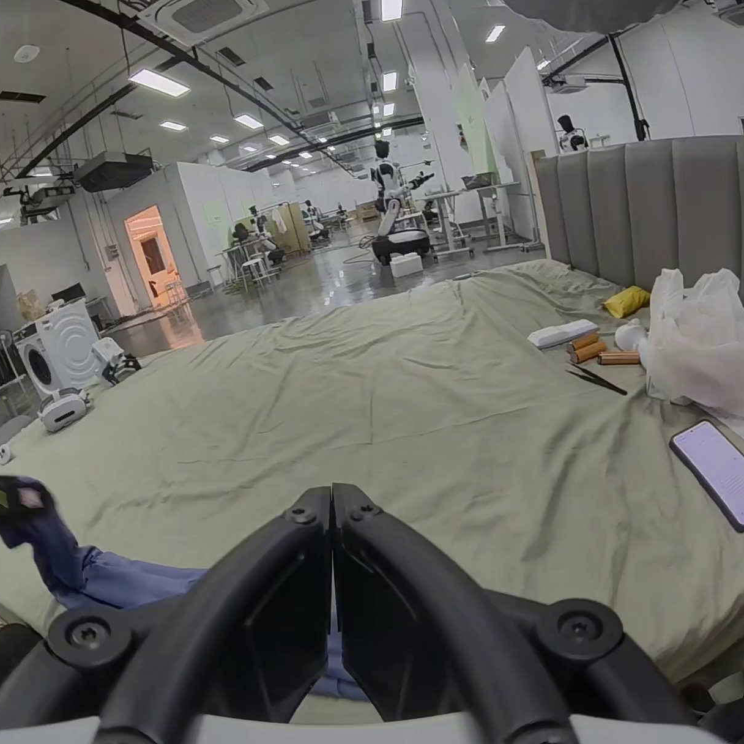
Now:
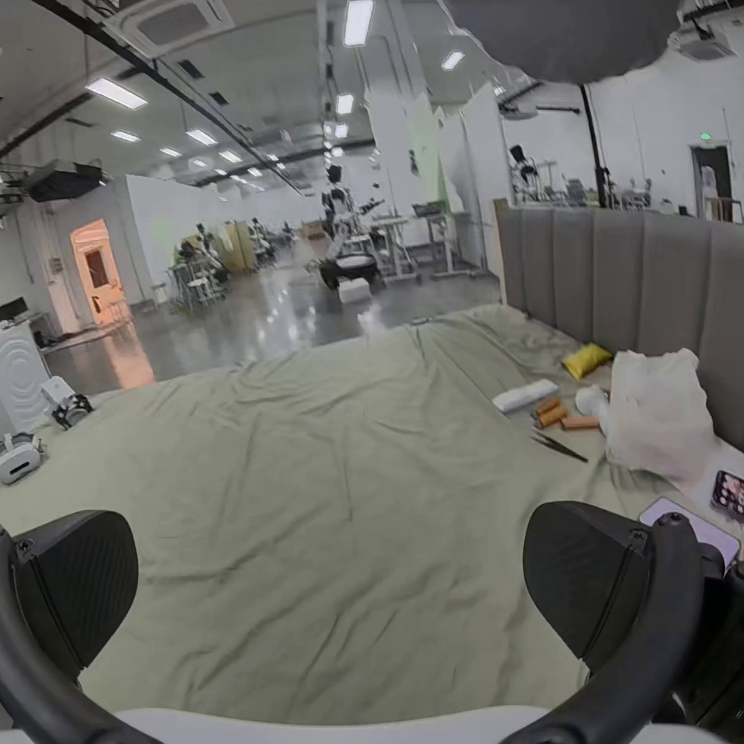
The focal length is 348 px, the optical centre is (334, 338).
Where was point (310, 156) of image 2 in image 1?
[360, 137]
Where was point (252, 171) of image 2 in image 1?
[303, 154]
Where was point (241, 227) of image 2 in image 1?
[294, 209]
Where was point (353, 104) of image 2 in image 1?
[398, 82]
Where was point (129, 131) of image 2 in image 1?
[175, 120]
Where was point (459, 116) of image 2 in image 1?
[503, 86]
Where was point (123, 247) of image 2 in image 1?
[177, 232]
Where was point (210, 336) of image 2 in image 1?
[264, 312]
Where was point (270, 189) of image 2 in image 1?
[322, 173]
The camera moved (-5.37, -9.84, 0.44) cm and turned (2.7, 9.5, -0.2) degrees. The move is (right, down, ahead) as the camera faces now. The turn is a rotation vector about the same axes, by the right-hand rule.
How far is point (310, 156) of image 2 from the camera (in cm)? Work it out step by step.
In image 1: (360, 137)
Lens distortion: too large to triangulate
Depth ≈ 653.7 cm
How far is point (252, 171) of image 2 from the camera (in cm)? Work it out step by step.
In image 1: (303, 154)
Lens distortion: too large to triangulate
Depth ≈ 660.0 cm
